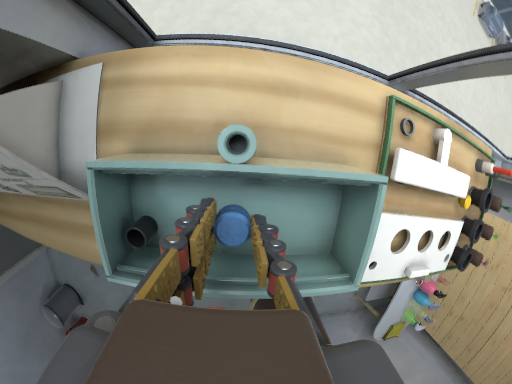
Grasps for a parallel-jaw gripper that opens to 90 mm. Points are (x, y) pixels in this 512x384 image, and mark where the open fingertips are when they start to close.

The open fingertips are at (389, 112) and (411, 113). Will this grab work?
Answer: No

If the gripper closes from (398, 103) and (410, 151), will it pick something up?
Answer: No

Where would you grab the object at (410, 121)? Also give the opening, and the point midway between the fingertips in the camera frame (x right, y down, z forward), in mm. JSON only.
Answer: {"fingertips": [[397, 118], [414, 135]], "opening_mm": 43, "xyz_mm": [215, -92, 232]}

